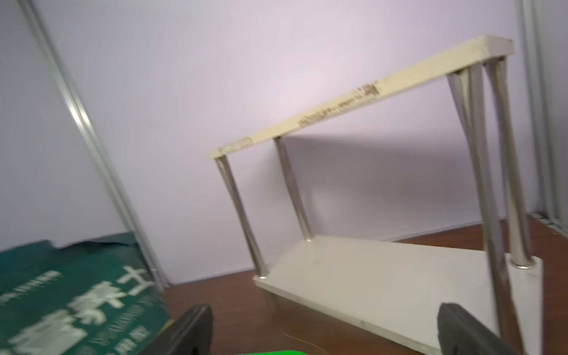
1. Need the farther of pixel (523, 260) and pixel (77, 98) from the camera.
pixel (77, 98)
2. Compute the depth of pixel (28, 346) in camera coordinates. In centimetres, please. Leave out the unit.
20.9
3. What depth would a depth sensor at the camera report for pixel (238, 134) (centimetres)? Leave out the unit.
69.2
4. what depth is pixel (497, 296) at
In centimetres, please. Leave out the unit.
20.3
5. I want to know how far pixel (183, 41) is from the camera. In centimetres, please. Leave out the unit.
68.8
